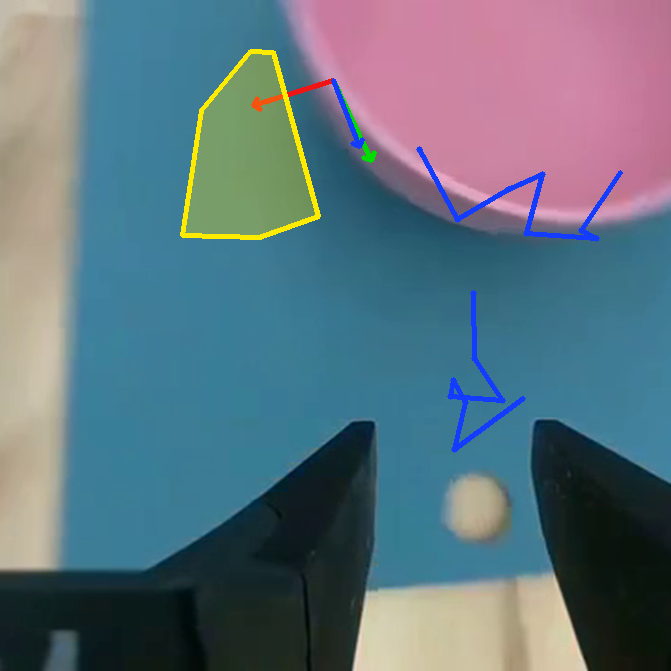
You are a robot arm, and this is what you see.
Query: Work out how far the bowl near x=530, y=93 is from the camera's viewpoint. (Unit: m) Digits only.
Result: 0.235
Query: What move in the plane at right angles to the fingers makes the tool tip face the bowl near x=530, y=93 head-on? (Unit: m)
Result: 0.038 right, then 0.063 up
